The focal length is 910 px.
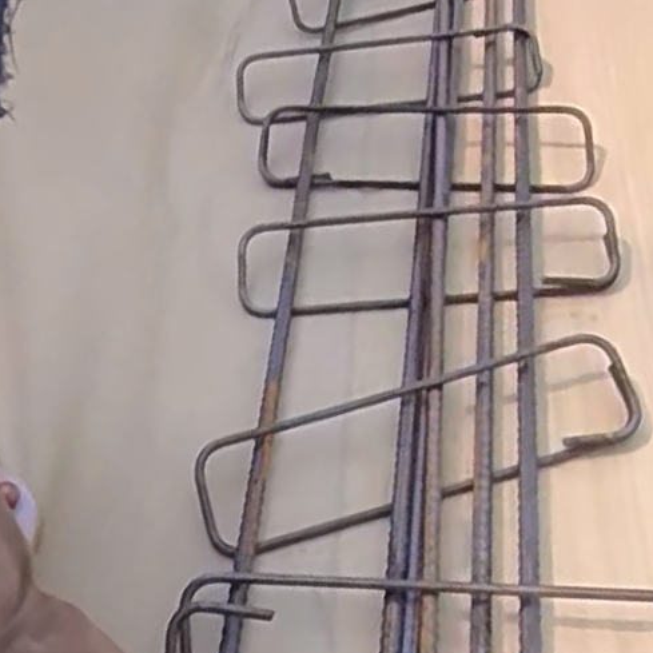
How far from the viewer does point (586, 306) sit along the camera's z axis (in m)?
0.729

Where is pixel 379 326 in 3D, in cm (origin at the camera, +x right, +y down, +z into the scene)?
(4.3, 0.0, 73.3)

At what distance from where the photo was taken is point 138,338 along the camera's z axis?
2.528 ft

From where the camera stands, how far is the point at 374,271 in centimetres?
76.4

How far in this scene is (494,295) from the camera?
74.5 centimetres

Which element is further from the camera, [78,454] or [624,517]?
[78,454]

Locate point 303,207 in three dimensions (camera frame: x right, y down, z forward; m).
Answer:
(-0.021, -0.109, 0.837)

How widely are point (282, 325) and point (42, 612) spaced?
446 mm

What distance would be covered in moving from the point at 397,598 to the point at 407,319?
0.805 feet

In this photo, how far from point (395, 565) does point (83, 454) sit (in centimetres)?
26.7

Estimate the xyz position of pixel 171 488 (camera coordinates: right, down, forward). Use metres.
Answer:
(-0.114, 0.119, 0.668)

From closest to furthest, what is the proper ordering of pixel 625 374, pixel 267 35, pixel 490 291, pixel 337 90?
pixel 625 374
pixel 490 291
pixel 337 90
pixel 267 35

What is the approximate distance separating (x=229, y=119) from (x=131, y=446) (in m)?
0.392

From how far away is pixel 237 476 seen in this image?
662 mm

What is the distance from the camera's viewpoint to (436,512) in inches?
23.26

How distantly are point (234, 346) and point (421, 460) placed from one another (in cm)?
19.5

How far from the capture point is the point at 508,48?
970 mm

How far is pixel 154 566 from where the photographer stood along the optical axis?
0.649m

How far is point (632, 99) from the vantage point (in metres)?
1.192

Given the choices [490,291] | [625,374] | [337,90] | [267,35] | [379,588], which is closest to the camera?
[379,588]

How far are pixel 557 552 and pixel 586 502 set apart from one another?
4.6 centimetres

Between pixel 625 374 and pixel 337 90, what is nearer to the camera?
pixel 625 374

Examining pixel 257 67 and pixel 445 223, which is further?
pixel 257 67
